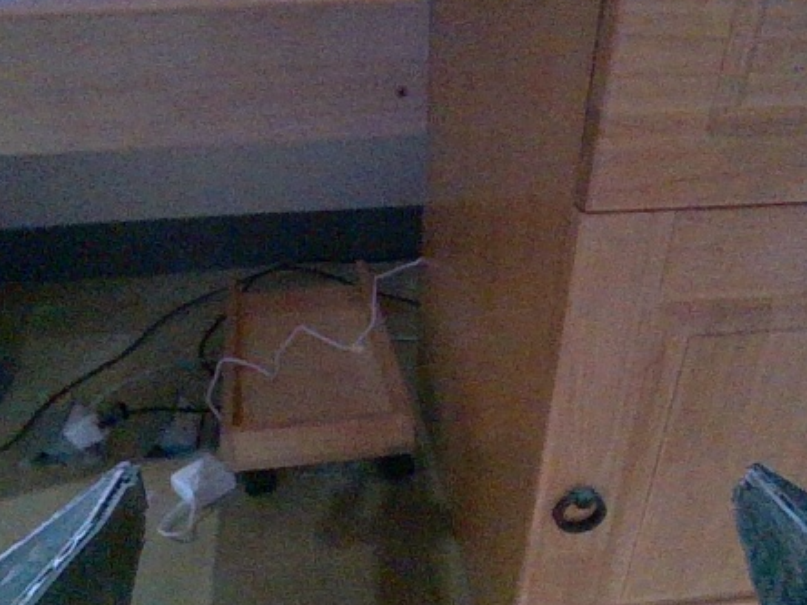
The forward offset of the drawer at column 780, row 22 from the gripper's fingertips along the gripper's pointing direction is 32.7 cm.
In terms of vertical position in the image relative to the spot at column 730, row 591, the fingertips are further up.
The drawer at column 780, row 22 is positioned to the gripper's right.
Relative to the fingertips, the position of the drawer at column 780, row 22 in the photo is higher.
